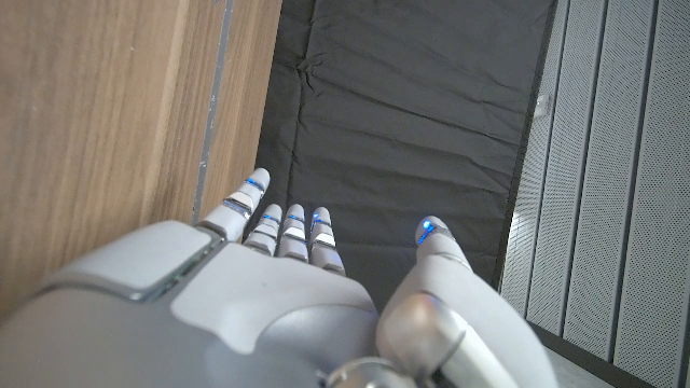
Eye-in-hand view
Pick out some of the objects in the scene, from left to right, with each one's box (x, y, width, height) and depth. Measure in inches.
black fabric sheet: [257, 0, 295, 308], 27.0 in
perforated metal panel: [501, 0, 67, 316], 60.0 in
perforated metal panel: [527, 0, 78, 335], 53.0 in
perforated metal panel: [563, 0, 91, 360], 45.1 in

